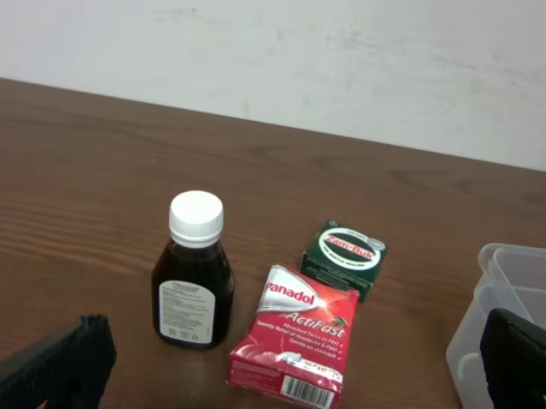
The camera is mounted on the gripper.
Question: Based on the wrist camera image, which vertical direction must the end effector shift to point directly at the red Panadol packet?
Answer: down

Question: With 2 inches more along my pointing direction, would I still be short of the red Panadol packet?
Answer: Yep.

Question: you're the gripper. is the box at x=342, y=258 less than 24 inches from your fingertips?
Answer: Yep.

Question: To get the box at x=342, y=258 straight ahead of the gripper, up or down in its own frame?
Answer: Down.

